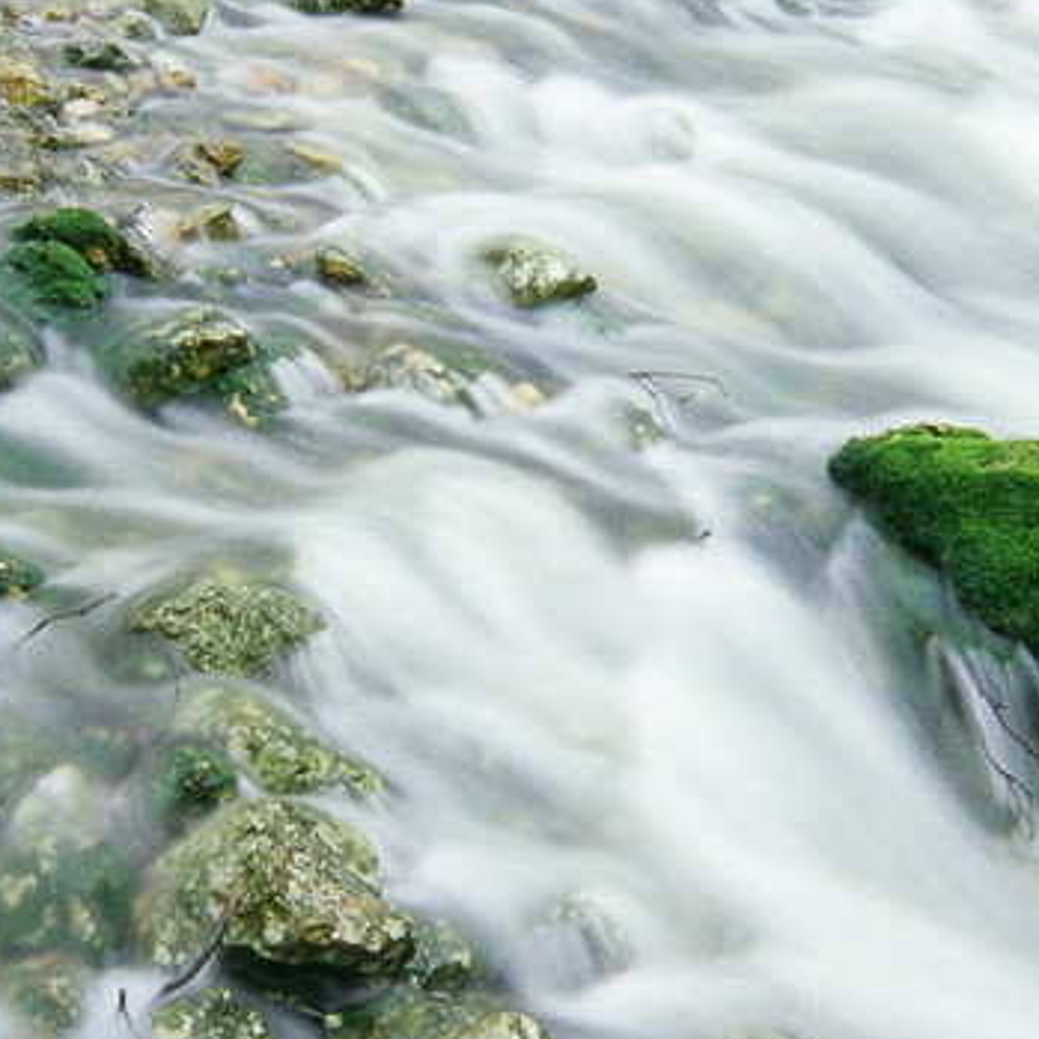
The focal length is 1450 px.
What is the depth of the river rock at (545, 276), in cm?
474.6
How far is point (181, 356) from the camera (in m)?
3.907
